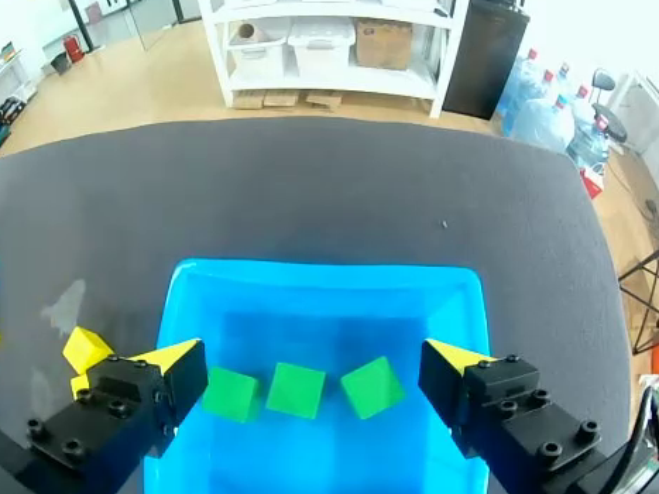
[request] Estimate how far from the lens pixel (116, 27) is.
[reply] ~1.958 meters
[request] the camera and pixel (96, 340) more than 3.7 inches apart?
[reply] yes
